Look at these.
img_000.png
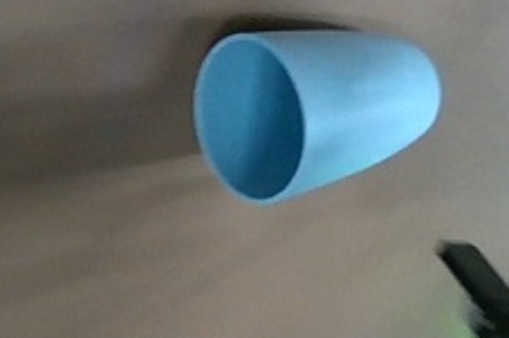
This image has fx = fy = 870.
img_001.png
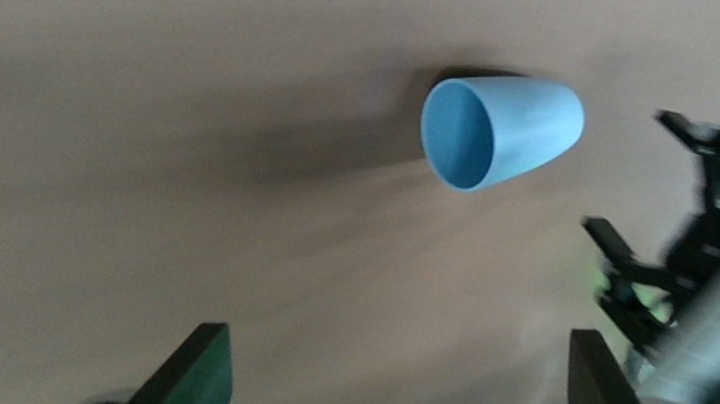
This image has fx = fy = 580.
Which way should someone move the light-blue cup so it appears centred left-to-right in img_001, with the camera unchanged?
left
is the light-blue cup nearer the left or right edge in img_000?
right
